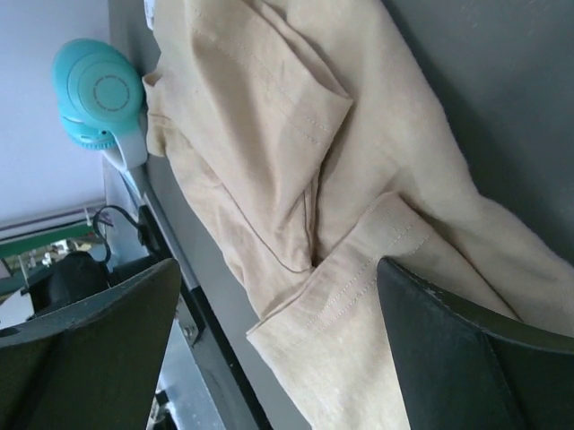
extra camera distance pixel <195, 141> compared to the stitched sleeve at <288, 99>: 10.5 cm
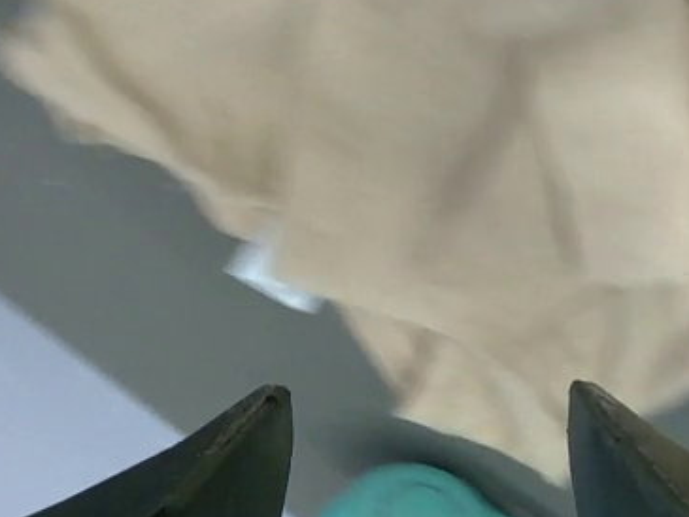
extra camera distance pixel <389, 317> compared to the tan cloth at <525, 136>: 7.7 cm
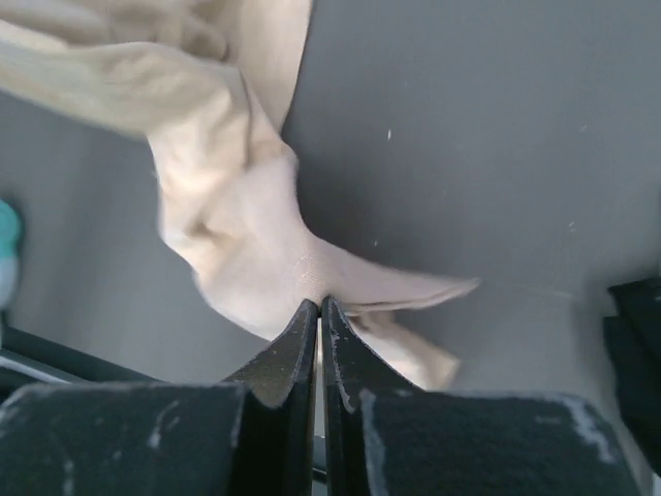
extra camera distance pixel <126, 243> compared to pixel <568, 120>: 12.6 cm
